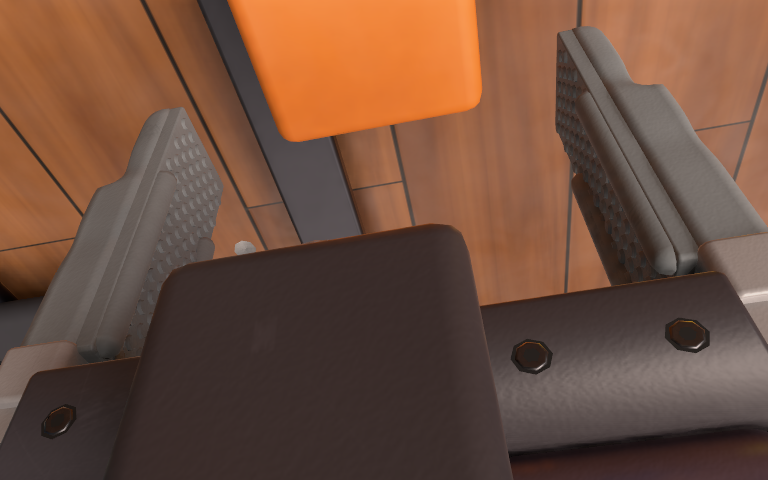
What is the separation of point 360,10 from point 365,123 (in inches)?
1.93

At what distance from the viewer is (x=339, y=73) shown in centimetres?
22.8

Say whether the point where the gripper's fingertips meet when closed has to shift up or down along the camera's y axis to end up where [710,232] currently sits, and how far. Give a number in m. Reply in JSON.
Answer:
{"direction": "down", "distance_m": 0.032}

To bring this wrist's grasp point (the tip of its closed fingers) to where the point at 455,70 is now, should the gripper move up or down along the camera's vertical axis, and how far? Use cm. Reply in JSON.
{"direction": "up", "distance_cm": 3.4}

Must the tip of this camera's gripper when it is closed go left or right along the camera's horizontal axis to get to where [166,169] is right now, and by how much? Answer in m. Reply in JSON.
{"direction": "left", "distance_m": 0.048}

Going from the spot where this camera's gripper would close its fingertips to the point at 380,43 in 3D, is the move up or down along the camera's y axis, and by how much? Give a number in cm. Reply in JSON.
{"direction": "up", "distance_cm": 4.1}

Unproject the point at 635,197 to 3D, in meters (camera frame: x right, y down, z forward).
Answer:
(0.042, -0.007, 0.098)

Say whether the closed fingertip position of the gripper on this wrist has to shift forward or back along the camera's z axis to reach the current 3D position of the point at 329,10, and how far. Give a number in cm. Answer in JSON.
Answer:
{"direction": "forward", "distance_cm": 5.6}

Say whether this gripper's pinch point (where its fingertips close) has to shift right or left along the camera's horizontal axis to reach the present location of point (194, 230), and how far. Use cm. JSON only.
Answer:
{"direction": "left", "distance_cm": 4.5}

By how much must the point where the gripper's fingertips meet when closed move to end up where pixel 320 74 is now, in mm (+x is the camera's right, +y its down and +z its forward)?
(-22, -32, 74)

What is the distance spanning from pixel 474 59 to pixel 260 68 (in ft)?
0.28

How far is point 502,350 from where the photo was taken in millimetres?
70

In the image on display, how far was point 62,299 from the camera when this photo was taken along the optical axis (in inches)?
4.17

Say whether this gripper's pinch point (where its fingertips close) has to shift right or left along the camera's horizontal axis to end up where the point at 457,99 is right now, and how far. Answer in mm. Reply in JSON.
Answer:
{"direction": "right", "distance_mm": 33}

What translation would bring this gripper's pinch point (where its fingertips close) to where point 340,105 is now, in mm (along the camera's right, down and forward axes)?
(-15, -22, 84)

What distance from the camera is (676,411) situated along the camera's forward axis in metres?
0.06

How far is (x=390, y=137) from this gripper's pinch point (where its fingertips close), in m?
0.17

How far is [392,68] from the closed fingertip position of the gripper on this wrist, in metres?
0.08

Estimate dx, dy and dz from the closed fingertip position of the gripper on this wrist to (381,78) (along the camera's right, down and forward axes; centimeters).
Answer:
(0.2, -3.1, 7.6)
